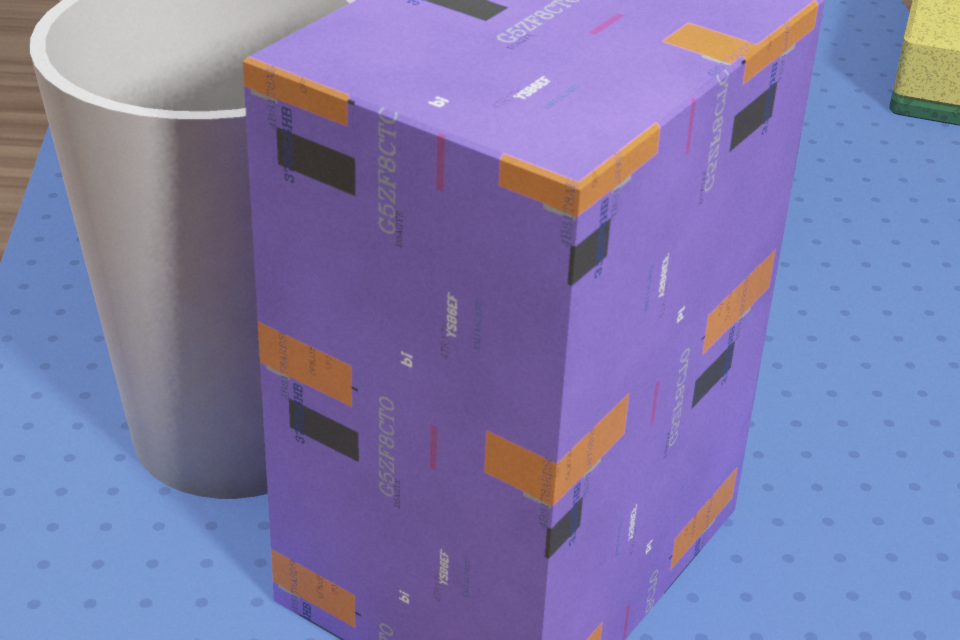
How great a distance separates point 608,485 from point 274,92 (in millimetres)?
95

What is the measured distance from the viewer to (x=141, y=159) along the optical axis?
306mm

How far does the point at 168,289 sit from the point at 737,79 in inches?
4.99

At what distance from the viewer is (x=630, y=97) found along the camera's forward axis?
0.260 metres

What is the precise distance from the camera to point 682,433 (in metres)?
0.319

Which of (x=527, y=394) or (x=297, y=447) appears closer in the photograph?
(x=527, y=394)

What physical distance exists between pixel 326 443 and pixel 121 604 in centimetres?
7.1

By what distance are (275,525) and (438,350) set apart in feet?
0.249

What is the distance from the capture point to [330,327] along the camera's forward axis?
0.287 metres

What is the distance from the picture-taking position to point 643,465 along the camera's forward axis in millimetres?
306

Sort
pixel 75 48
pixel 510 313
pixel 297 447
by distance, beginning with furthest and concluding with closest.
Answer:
1. pixel 75 48
2. pixel 297 447
3. pixel 510 313

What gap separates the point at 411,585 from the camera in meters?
0.311

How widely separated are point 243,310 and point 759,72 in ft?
0.391

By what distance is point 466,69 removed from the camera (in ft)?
0.872

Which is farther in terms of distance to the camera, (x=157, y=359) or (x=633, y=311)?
(x=157, y=359)

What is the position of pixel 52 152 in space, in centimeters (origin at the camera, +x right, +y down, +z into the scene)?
(-13.4, -5.2, 49.5)

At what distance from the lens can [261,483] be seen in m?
0.369

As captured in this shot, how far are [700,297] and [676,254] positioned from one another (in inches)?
0.83

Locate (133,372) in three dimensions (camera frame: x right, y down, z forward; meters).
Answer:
(-0.077, 0.012, 0.352)

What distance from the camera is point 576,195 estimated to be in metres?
0.238

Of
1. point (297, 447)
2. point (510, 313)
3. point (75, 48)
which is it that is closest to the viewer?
point (510, 313)

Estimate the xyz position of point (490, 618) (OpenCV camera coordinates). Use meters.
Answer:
(0.002, 0.057, 0.301)

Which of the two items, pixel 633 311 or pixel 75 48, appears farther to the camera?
pixel 75 48
